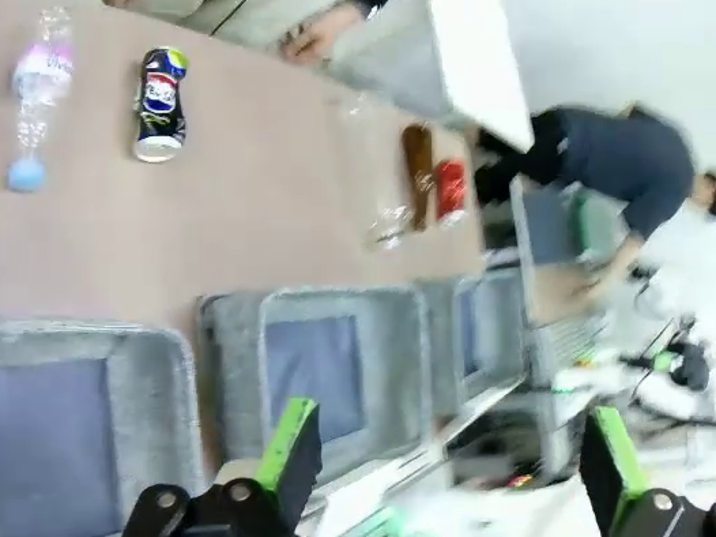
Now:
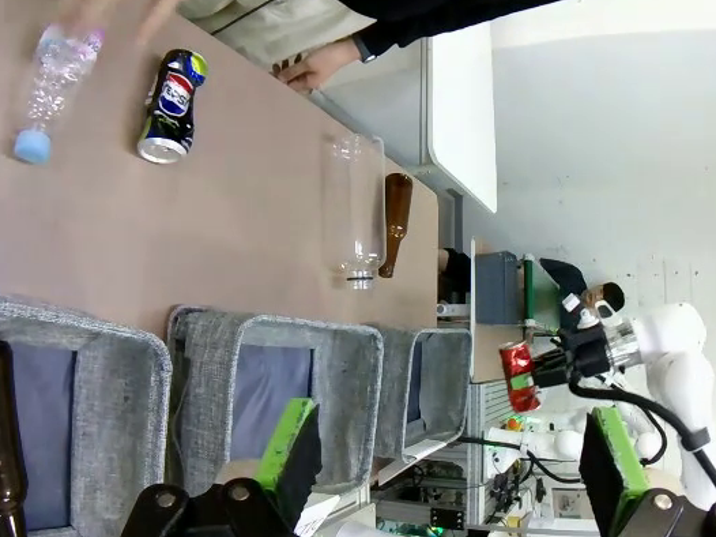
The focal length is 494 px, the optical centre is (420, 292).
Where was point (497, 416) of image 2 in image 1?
[567, 355]
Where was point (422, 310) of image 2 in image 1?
[468, 257]
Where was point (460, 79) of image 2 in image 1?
[467, 22]
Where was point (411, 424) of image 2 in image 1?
[470, 376]
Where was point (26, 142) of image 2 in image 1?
[18, 173]
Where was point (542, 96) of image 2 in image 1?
[558, 26]
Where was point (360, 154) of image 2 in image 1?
[368, 113]
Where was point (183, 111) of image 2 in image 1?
[170, 106]
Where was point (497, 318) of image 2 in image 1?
[551, 256]
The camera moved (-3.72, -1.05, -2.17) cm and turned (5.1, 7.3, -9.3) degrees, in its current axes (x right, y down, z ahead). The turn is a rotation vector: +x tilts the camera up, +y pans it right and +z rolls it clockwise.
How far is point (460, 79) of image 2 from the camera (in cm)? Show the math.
Match in image 1: (467, 22)
Lens distortion: too large to triangulate
Estimated depth ≈ 136.3 cm
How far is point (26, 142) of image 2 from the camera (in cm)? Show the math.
Match in image 1: (18, 173)
Lens distortion: too large to triangulate
Estimated depth ≈ 28.5 cm
